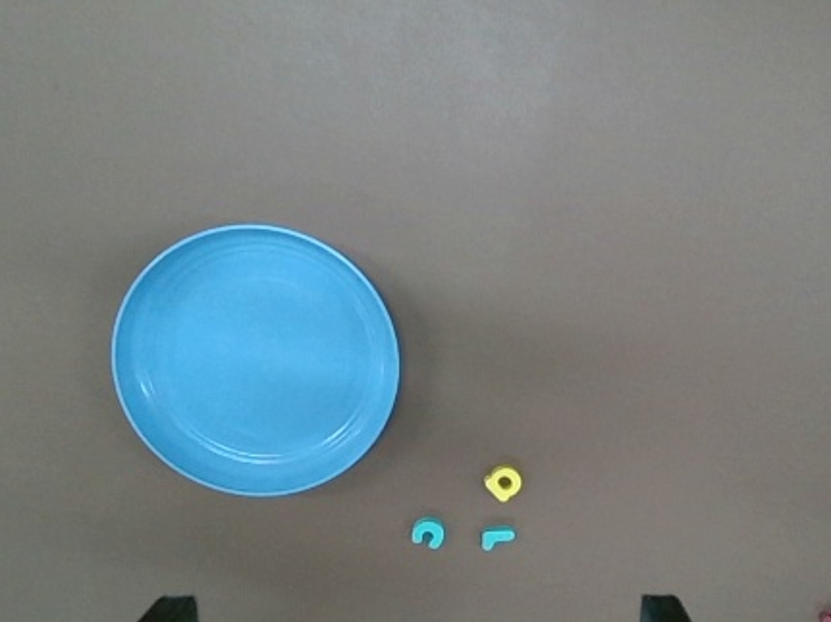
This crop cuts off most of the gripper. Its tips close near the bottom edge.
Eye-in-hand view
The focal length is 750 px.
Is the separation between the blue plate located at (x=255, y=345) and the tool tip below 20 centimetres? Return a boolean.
false
